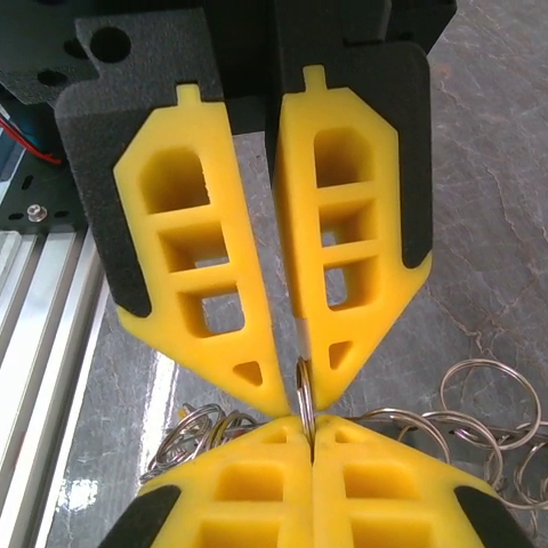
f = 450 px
(1) How far must you still advance to be level with the silver screw near column 35, row 211?
Solution: 24.5 centimetres.
(2) How far is the silver screw near column 35, row 211 laterally from where the fingertips are?
Solution: Left 20.8 centimetres.
